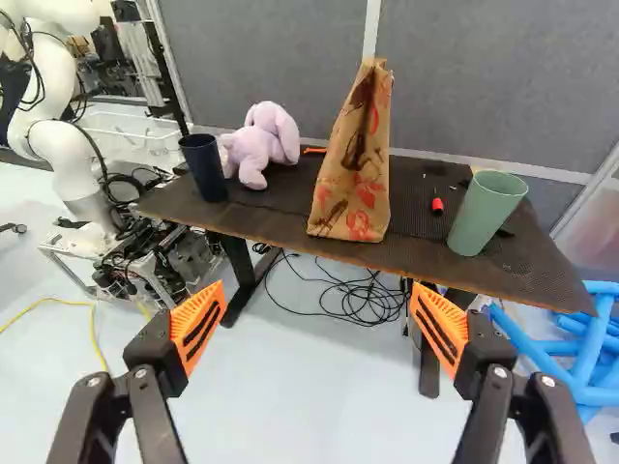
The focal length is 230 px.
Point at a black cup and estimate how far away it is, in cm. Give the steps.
Pixel: (207, 155)
Opposite edges: (190, 171), (220, 164)
Apparent size = sqrt((220 - 190)^2 + (171 - 164)^2) = 31 px
Physical size: about 7.5 cm
Depth = focal length * physical size / apparent size = 230 * 7.5 / 31 = 55.6 cm
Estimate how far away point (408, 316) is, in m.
1.043
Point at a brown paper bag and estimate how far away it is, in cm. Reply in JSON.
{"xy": [351, 192], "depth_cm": 50.1}
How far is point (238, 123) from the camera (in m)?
1.079
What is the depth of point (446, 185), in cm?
73.0
